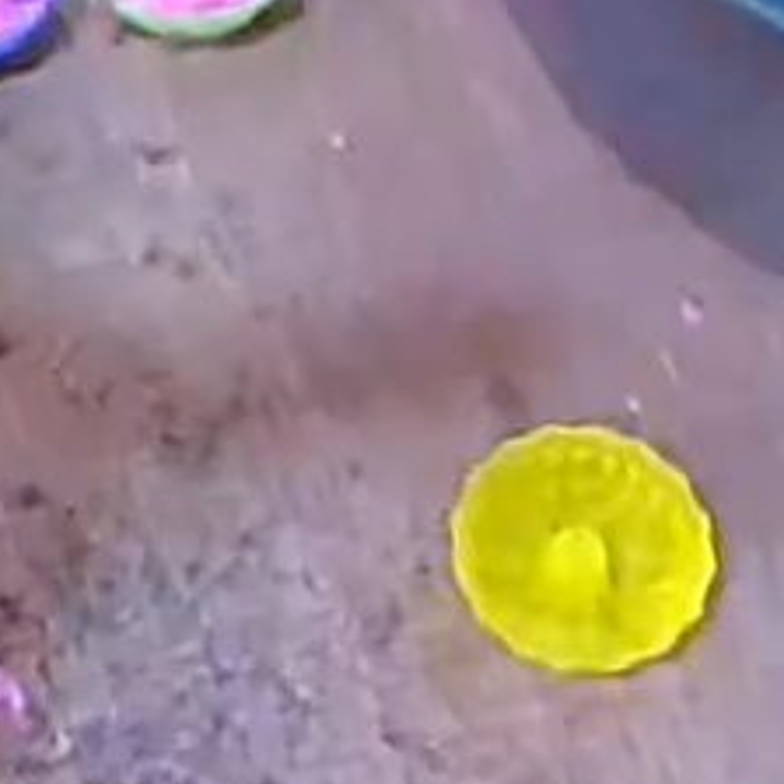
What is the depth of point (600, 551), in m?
0.527
